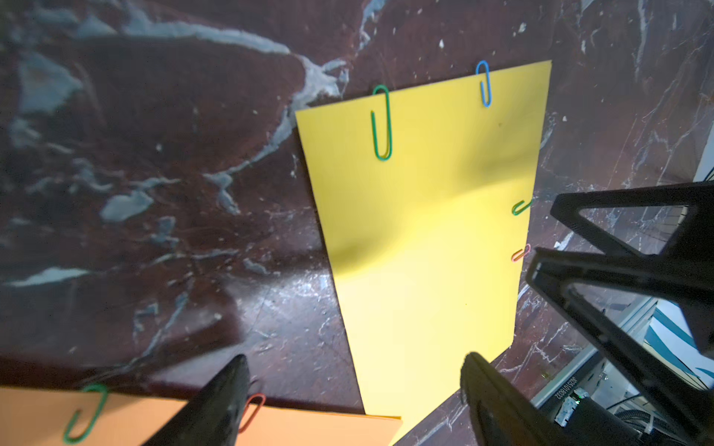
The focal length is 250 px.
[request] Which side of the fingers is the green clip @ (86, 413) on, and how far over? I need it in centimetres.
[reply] 9.3 left
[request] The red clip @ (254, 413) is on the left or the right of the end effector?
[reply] left
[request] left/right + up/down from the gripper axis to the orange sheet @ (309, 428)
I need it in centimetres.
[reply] 2.6 left / 6.8 down
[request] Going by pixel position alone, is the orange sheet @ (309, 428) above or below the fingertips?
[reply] below
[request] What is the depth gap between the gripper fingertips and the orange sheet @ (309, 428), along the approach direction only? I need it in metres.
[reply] 0.012
